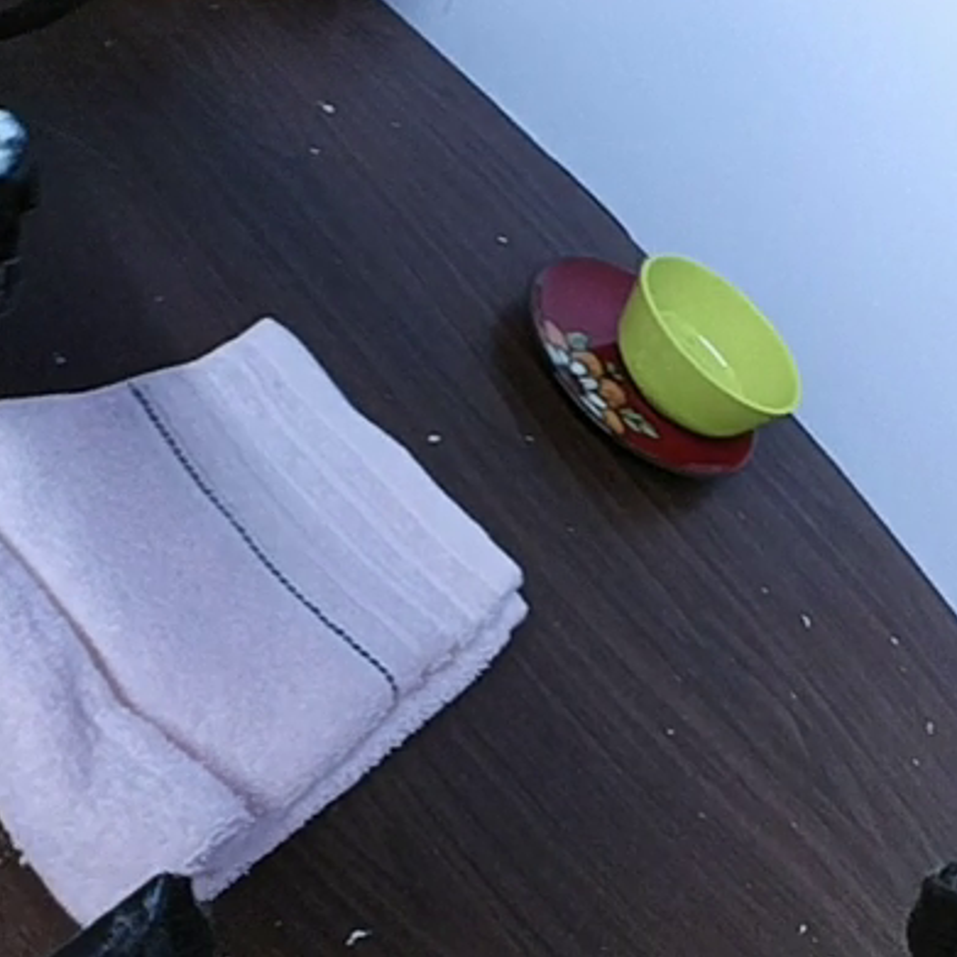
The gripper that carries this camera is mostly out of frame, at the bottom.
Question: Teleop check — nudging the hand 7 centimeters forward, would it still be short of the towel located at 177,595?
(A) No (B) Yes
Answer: (B) Yes

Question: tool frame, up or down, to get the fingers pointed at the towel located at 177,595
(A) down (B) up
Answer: (A) down

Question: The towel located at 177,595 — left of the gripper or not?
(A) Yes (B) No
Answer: (A) Yes

